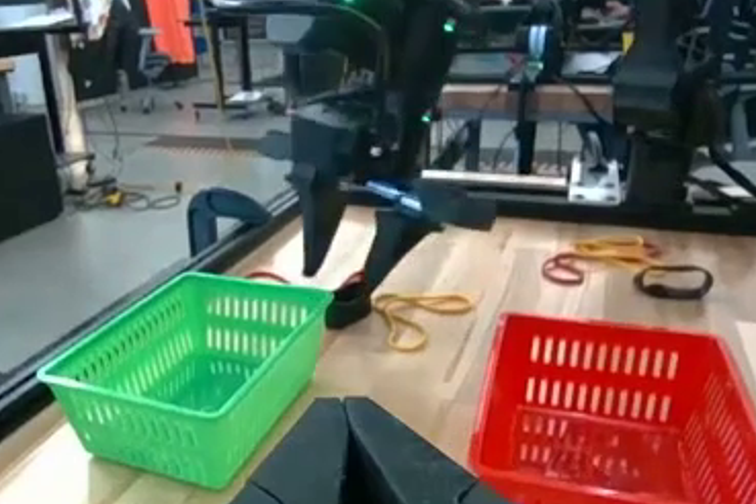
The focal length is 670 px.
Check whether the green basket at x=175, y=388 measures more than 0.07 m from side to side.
Yes.

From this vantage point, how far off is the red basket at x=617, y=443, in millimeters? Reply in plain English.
Looking through the camera, the red basket at x=617, y=443 is about 358 mm away.

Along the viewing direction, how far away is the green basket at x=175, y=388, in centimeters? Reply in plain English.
From where the picture was taken, the green basket at x=175, y=388 is about 43.5 cm away.

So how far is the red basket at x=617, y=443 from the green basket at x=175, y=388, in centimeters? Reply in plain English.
The red basket at x=617, y=443 and the green basket at x=175, y=388 sit about 26.5 cm from each other.

